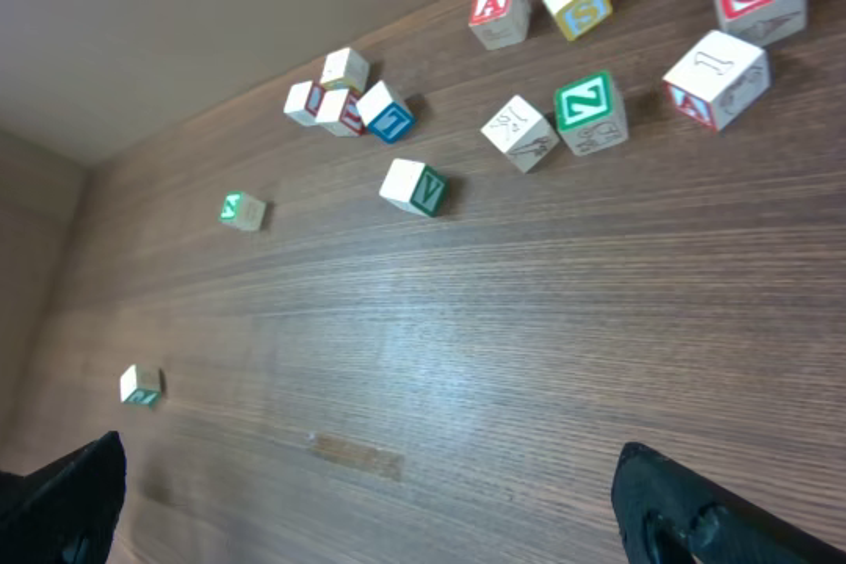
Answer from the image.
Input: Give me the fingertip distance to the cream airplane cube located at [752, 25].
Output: 0.285 meters.
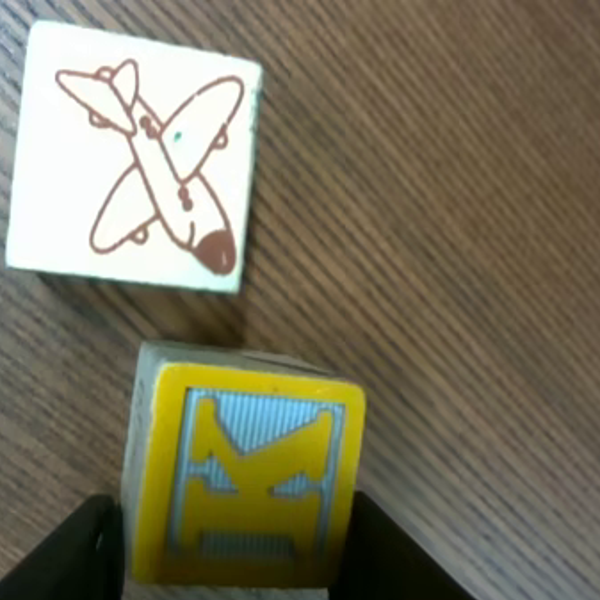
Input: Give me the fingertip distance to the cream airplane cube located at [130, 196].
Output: 0.056 meters.
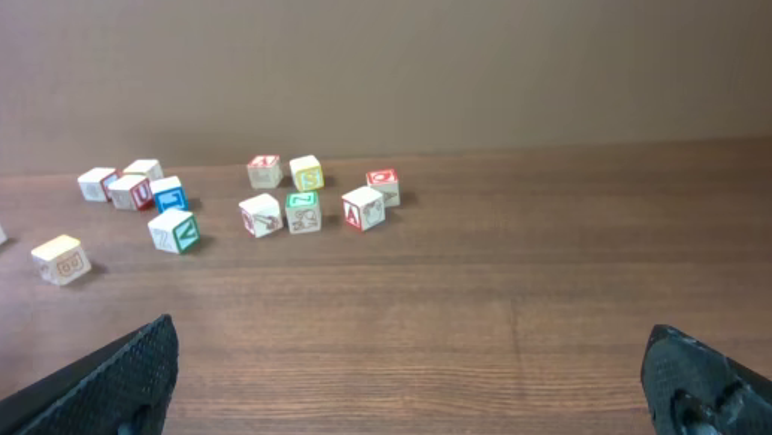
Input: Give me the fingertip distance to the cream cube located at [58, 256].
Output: 0.448 meters.
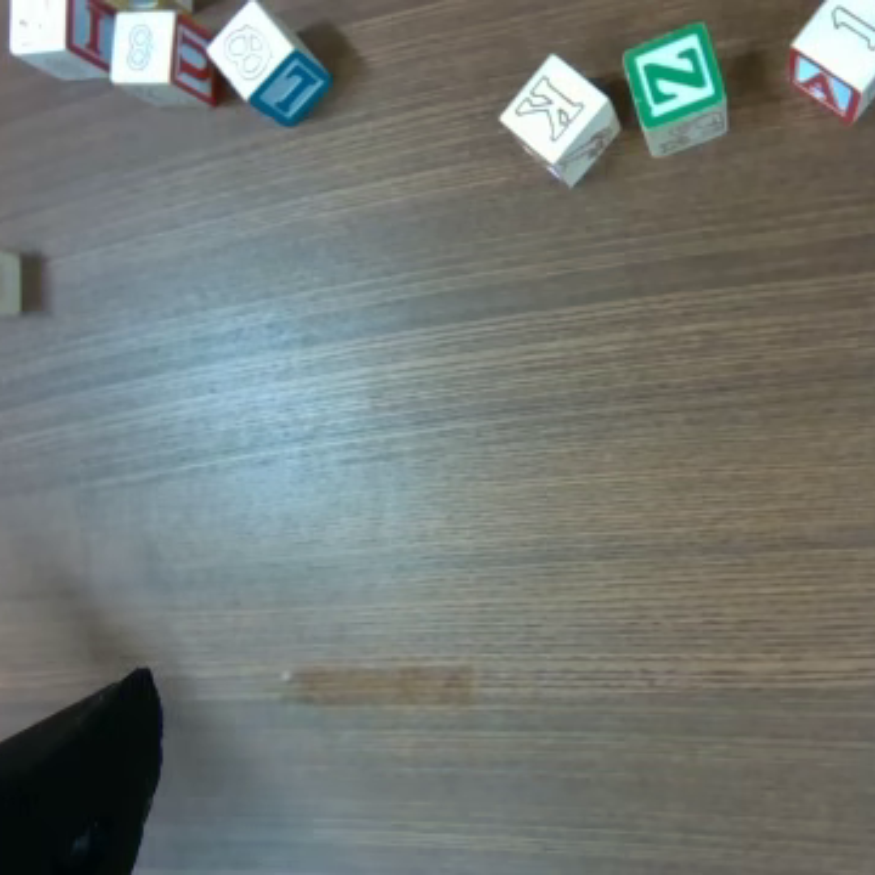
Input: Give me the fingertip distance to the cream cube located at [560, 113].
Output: 0.239 meters.
